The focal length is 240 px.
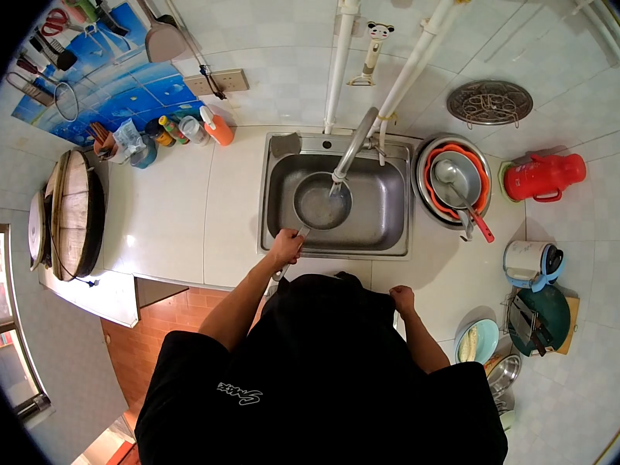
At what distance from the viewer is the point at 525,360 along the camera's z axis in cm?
65.6

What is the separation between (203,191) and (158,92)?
0.40 metres

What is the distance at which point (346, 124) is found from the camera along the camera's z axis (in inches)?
30.32

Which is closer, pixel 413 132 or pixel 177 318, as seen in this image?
pixel 413 132

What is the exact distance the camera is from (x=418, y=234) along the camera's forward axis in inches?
31.29

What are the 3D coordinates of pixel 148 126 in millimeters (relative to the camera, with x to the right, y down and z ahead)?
(-614, -389, 676)

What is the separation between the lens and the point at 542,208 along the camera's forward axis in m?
0.67

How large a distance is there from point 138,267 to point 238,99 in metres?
0.77

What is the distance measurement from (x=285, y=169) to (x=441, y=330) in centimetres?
91.8

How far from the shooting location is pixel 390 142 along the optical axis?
2.647ft

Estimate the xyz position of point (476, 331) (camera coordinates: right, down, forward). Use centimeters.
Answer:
(68.6, 42.0, 75.6)

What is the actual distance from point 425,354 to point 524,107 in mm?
718

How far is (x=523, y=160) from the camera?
0.68 metres

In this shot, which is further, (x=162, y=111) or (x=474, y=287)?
(x=474, y=287)

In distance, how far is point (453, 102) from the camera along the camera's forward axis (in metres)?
0.51

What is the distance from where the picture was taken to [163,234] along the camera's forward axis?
2.673 ft

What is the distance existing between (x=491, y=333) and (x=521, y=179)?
66.0 cm

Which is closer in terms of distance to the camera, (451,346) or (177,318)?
(451,346)

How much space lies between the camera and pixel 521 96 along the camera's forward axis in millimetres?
356

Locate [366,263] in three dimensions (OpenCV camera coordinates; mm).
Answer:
(190, 105, 782)

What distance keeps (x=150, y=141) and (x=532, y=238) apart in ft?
5.72

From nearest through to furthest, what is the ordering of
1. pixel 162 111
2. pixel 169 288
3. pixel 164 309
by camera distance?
pixel 162 111 → pixel 169 288 → pixel 164 309

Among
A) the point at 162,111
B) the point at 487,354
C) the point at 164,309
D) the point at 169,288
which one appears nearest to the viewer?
the point at 162,111
